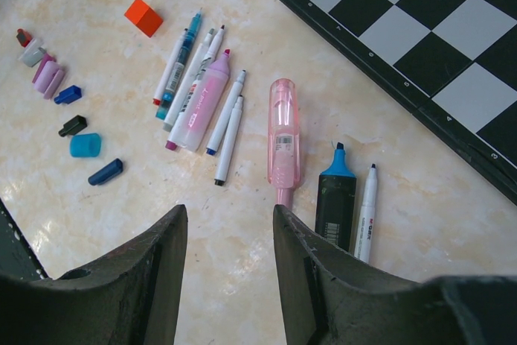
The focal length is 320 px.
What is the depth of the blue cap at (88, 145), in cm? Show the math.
True size ≈ 3.3 cm
Opposite edges: (70, 145), (100, 145)
Size in the image = 100 − 70 = 30 px
Depth = focal length × true size / size in the image = 320 × 3.3 / 30 = 35.2 cm
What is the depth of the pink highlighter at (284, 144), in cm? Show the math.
True size ≈ 2.4 cm
Opposite edges: (268, 144), (298, 144)
Size in the image = 298 − 268 = 30 px
Depth = focal length × true size / size in the image = 320 × 2.4 / 30 = 25.6 cm
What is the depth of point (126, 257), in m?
0.086
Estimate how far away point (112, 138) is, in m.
0.351
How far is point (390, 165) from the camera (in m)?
0.243
